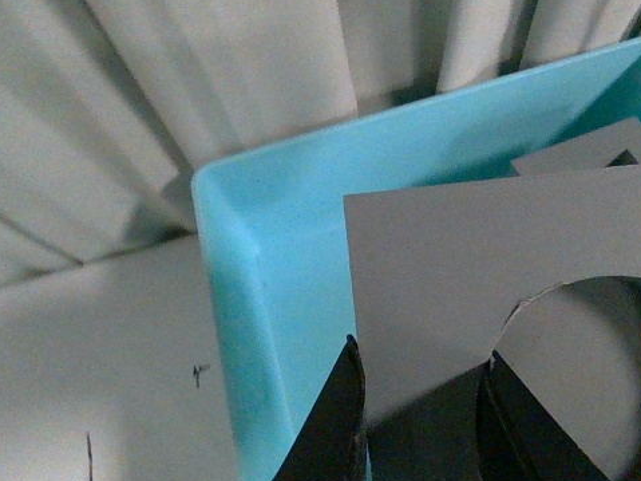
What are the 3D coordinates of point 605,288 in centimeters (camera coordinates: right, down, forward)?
(5.7, 1.0, 10.3)

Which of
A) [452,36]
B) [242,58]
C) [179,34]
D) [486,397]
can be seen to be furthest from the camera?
[452,36]

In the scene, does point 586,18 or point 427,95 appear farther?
point 427,95

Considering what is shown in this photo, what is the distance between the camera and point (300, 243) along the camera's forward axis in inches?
15.88

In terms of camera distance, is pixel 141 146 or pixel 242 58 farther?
pixel 141 146

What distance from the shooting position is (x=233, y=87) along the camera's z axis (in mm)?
280

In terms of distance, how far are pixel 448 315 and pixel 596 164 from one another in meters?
0.270

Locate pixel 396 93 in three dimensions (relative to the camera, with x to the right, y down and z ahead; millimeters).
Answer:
(50, -97, 348)

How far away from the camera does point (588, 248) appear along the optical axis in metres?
0.092

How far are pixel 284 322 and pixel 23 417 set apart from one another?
19.1 cm

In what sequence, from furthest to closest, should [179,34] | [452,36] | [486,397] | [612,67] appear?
1. [612,67]
2. [452,36]
3. [179,34]
4. [486,397]

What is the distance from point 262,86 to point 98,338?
0.232 metres

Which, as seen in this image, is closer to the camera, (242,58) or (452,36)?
(242,58)

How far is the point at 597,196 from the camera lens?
0.305 feet

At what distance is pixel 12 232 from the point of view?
37.1cm

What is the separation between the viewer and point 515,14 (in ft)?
1.016

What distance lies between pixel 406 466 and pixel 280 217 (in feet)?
0.980

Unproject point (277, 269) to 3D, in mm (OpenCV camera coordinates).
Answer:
(-31, 21, 395)

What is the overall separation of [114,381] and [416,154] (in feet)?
0.860

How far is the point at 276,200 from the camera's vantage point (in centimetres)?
36.4

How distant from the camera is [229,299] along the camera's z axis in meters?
0.307

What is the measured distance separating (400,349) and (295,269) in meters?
0.301

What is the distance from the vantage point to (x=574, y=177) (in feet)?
0.309
